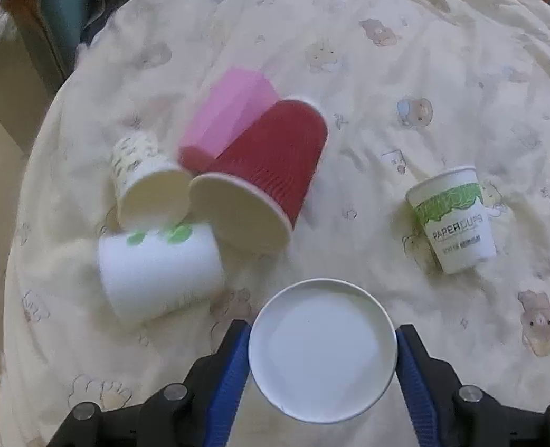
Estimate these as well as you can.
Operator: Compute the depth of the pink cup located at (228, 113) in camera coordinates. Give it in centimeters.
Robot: It's about 27.7 centimetres away.
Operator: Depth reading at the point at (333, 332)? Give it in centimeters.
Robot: The depth is 9.9 centimetres.
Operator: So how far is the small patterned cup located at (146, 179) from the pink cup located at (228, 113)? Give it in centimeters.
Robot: ~9.7 centimetres
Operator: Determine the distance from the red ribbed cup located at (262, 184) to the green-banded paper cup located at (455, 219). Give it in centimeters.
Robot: approx 15.9 centimetres
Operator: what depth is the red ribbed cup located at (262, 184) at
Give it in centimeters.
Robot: The depth is 21.1 centimetres.
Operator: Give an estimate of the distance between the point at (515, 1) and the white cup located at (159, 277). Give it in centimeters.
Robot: They're about 95.6 centimetres apart.
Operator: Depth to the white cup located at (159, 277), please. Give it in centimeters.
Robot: The white cup located at (159, 277) sits about 20.3 centimetres away.
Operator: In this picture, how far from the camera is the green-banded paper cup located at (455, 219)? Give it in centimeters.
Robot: Close to 23.9 centimetres.
